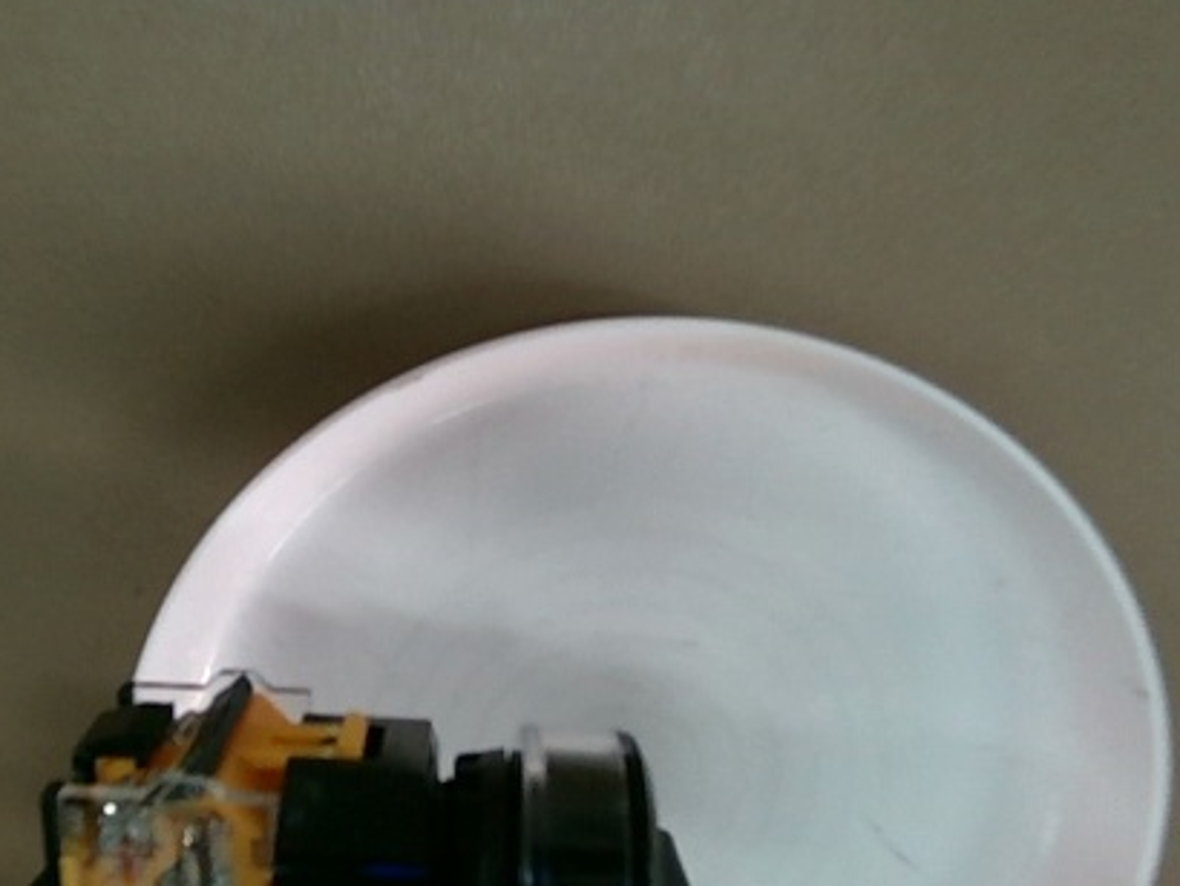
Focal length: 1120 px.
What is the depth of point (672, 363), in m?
0.185
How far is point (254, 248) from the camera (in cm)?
19.0
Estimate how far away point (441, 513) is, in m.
0.198
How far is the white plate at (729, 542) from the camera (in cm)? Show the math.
Physical span ~ 16.0 cm
Edge pixels: (322, 425), (1160, 835)
Span in the image = sqrt((1160 - 322)**2 + (835 - 425)**2) = 933 px
Depth = focal length * physical span / span in the image = 1120 * 16.0 / 933 = 19.2 cm
